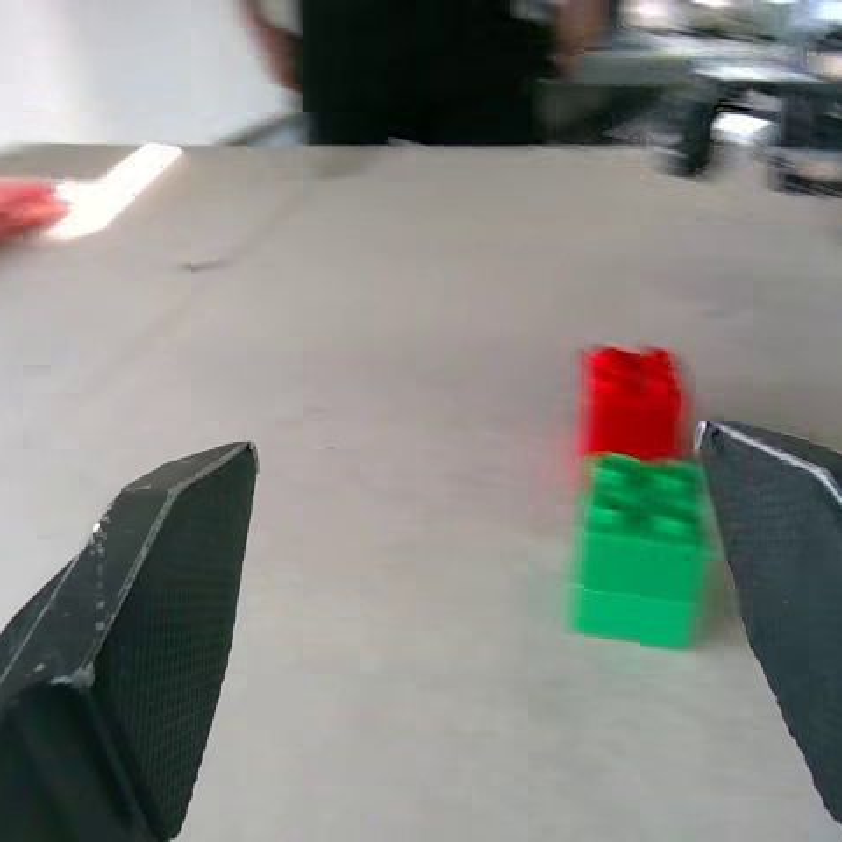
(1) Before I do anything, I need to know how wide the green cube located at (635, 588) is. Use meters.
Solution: That'd be about 0.03 m.
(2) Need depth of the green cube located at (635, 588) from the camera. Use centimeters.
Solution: 18 cm from the camera.
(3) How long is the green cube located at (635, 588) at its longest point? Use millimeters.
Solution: Around 48 mm long.
